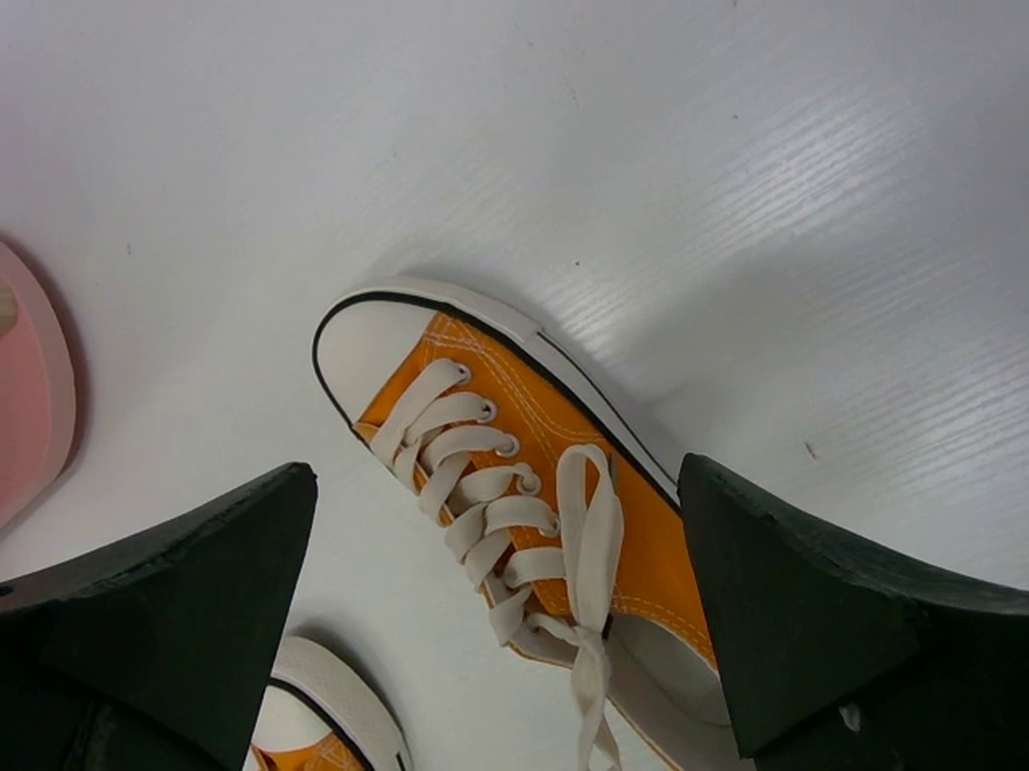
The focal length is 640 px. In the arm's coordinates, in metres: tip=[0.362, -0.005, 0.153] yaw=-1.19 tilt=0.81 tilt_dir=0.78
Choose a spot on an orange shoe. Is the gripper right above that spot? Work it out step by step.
Orange shoe: pixel (552, 501)
Spot straight below the gripper: (621, 395)
Offset right in the picture ≈ -0.013 m
Offset up in the picture ≈ -0.033 m
Picture right, in the arm's axes = (cos(yaw), sin(yaw)) = (cos(-1.19), sin(-1.19)) = (0.372, -0.928)
Picture up, in the arm's axes = (-sin(yaw), cos(yaw)) = (0.928, 0.372)
Move = offset right · picture right + offset up · picture up = -0.013 · (0.372, -0.928) + (-0.033) · (0.928, 0.372) = (-0.035, 0.000) m
New position = tip + move = (0.362, -0.005) + (-0.035, 0.000) = (0.327, -0.005) m
Distance to move = √((-0.035)² + 0.000²) = 0.035 m
Lined up (within 0.02 m)? 0.035 ≥ 0.02, so no
